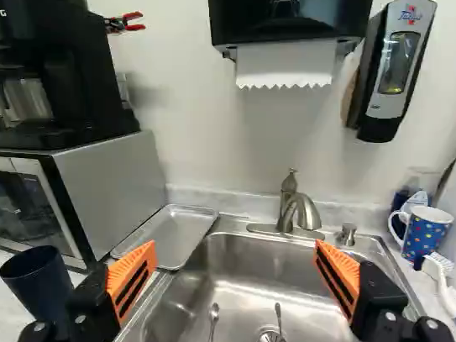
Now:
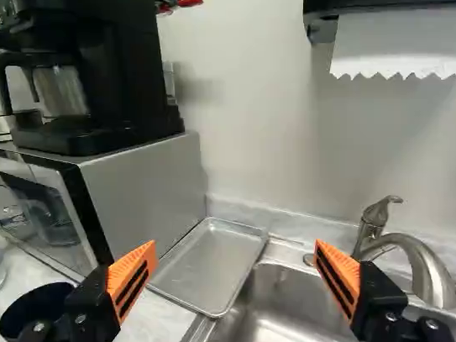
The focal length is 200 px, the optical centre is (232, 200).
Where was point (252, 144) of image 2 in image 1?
[201, 135]
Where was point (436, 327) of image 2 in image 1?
on the gripper
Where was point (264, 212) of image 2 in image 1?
[217, 194]
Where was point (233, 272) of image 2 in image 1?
[191, 244]
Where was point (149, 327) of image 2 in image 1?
hidden
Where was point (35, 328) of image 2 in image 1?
on the gripper
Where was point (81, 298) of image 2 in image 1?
on the gripper
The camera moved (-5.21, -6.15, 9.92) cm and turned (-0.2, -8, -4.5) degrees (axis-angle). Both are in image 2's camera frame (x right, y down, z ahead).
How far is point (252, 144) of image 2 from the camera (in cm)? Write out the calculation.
In image 1: (201, 135)
Lens distortion: small
With the camera's turn undone = (201, 135) rotated by (0.2, 8, 4.5) degrees = (234, 134)
Disparity in x = 234 - 252 = -18 px
Pixels from centre = 234 - 232 = 2 px
Depth = (focal length × move right - pixels from centre × move ahead) / disparity = (200 × (-5.21) - 2 × 9.92) / (-18) = (-1042 - 19.84) / (-18) = -1061.84 / (-18) = 59.0 cm
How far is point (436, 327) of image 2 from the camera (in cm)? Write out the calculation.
In image 1: it moves with the camera, so can't triangulate
Estimated depth ≈ 9.5 cm
